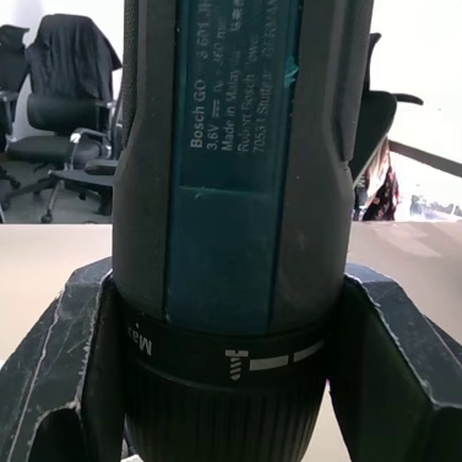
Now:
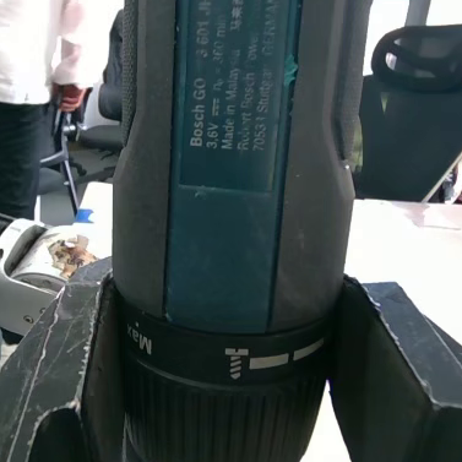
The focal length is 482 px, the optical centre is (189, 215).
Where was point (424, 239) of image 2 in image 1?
hidden
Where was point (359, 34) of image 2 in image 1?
on the gripper
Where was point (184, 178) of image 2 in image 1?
moved
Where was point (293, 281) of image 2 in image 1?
on the gripper
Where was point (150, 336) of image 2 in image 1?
on the gripper
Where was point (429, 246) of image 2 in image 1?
hidden
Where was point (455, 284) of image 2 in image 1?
hidden
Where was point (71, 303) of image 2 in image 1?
on the gripper
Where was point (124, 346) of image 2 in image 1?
on the gripper
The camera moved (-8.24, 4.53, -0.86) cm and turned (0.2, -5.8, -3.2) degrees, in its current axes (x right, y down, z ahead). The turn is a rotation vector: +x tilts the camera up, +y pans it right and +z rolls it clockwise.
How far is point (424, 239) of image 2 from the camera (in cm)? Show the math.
Match in image 1: hidden, so can't triangulate
Estimated depth ≈ 58.6 cm
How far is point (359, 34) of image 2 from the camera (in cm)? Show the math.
Match in image 1: it moves with the camera, so can't triangulate
Estimated depth ≈ 6.5 cm
